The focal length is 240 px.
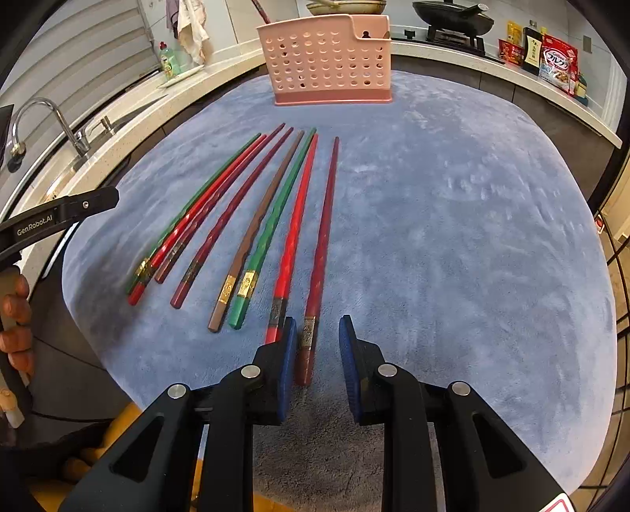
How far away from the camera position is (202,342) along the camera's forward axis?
0.143 m

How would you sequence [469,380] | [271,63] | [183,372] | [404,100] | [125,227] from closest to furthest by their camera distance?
[469,380], [183,372], [125,227], [271,63], [404,100]

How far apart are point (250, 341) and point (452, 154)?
26.0cm

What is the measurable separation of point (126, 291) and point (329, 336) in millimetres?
187

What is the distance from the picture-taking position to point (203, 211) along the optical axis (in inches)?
8.08

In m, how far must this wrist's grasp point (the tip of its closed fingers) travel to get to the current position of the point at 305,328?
0.012

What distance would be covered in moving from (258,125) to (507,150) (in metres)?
0.339

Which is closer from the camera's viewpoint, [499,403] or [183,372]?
[499,403]

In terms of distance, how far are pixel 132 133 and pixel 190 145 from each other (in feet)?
0.620

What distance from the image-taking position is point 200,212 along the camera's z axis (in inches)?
8.08

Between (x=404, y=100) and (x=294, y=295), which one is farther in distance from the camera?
(x=404, y=100)

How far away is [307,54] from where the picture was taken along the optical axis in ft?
0.810

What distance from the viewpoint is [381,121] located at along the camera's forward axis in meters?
0.262

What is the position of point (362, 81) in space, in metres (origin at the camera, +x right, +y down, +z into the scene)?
(0.067, -0.264, 0.275)

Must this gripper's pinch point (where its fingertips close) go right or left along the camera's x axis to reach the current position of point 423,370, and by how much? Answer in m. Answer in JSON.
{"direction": "right", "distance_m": 0.059}

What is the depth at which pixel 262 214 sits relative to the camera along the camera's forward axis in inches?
7.55

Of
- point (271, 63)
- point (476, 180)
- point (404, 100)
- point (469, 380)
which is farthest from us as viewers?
point (404, 100)

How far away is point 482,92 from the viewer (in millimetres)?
342

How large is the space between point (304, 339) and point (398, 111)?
316mm

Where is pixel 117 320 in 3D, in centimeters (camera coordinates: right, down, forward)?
(-17.8, 5.0, 16.0)

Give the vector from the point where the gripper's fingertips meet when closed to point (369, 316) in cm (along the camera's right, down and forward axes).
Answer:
(3.0, -0.5, 1.1)

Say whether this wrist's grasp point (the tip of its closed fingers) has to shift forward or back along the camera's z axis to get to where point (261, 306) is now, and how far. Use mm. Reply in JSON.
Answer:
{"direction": "forward", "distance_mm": 23}

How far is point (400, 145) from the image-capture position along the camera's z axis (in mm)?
228

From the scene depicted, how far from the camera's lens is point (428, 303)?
0.138 meters

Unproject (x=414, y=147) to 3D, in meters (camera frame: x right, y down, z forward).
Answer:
(0.104, -0.126, 0.225)

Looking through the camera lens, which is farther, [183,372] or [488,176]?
[488,176]
